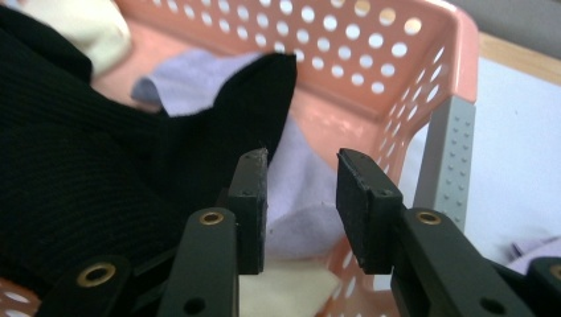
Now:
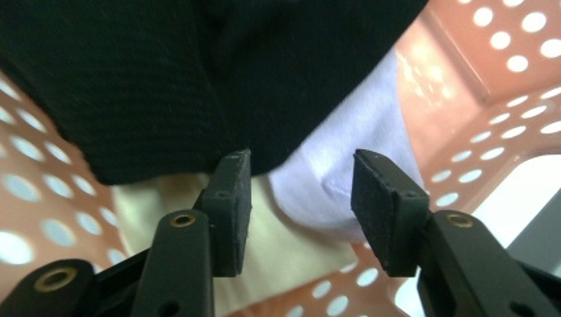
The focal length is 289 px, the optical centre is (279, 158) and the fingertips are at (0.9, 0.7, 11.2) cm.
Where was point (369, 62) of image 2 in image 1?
[275, 134]
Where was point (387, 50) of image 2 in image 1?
[284, 121]
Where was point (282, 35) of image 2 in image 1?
[202, 143]
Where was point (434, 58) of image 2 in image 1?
[326, 110]
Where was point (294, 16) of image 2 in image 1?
[206, 125]
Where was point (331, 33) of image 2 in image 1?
[238, 127]
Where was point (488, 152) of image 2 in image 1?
[389, 150]
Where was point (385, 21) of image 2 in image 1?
[273, 103]
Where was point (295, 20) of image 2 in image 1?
[208, 130]
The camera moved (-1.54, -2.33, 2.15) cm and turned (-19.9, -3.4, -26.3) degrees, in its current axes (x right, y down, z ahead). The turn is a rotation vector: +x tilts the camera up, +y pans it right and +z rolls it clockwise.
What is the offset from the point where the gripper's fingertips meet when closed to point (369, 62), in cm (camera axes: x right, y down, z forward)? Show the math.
Same point in image 1: (275, 134)
Lens distortion: small
With the camera's turn undone = (275, 134) rotated by (19.9, 3.4, 26.3) degrees = (329, 34)
Disparity in x = 329 − 369 = -40 px
Pixels from centre = 329 − 279 = 50 px
Depth = (focal length × move right − pixels from centre × move ahead) ÷ disparity = (289 × (-1.54) − 50 × 2.15) ÷ (-40) = (-445.06 − 107.5) ÷ (-40) = -552.56 ÷ (-40) = 13.8 cm
Right of the camera = (x − centre x) × depth ÷ focal length = (369 − 279) × 13.8 ÷ 289 = 4.3 cm
Down from the camera = (y − centre y) × depth ÷ focal length = (62 − 158) × 13.8 ÷ 289 = -4.6 cm
From the fingertips = (right, down, depth) − fingertips = (4.3, -4.6, 13.8) − (0.9, 0.7, 11.2) = (3.4, -5.3, 2.6) cm
Between the fingers? no
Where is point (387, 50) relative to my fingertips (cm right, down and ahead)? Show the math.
Same point in image 1: (284, 121)
Lens distortion: small
With the camera's turn undone = (284, 121) rotated by (19.9, 3.4, 26.3) degrees = (345, 24)
Disparity in x = 345 − 387 = -42 px
Pixels from centre = 345 − 279 = 66 px
Depth = (focal length × move right − pixels from centre × move ahead) ÷ disparity = (289 × (-1.54) − 66 × 2.15) ÷ (-42) = (-445.06 − 141.9) ÷ (-42) = -586.96 ÷ (-42) = 14.0 cm
Right of the camera = (x − centre x) × depth ÷ focal length = (387 − 279) × 14.0 ÷ 289 = 5.2 cm
Down from the camera = (y − centre y) × depth ÷ focal length = (50 − 158) × 14.0 ÷ 289 = -5.2 cm
From the fingertips = (right, down, depth) − fingertips = (5.2, -5.2, 14.0) − (0.9, 0.7, 11.2) = (4.3, -5.9, 2.8) cm
Between the fingers? no
